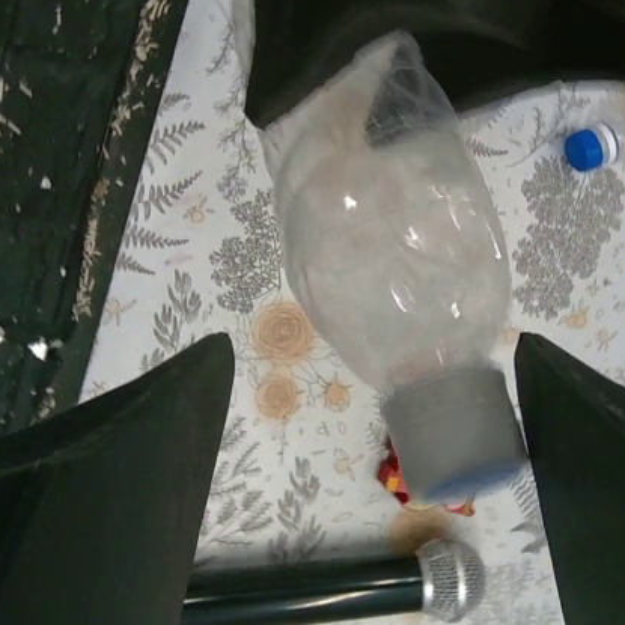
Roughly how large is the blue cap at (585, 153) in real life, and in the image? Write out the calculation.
True span: about 2.8 cm
Edge pixels: (575, 132), (592, 167)
Apparent span = sqrt((592 - 575)^2 + (167 - 132)^2) = 39 px
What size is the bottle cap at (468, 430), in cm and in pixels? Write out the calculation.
True span: about 2.8 cm
Edge pixels: (396, 454), (515, 415)
Apparent span = sqrt((515 - 396)^2 + (454 - 415)^2) = 125 px
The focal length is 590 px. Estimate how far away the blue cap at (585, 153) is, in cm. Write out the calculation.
Distance from the camera = focal length * true span / apparent span = 590 * 2.8 / 39 = 42.4 cm
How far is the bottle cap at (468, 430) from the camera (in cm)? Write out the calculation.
Distance from the camera = focal length * true span / apparent span = 590 * 2.8 / 125 = 13.2 cm
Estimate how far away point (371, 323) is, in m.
0.147
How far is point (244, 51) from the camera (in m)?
0.372
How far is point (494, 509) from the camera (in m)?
0.429
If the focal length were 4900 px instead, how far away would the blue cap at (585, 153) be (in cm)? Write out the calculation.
Distance from the camera = focal length * true span / apparent span = 4900 * 2.8 / 39 = 351.8 cm
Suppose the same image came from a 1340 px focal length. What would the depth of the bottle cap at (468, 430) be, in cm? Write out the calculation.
Distance from the camera = focal length * true span / apparent span = 1340 * 2.8 / 125 = 30.0 cm
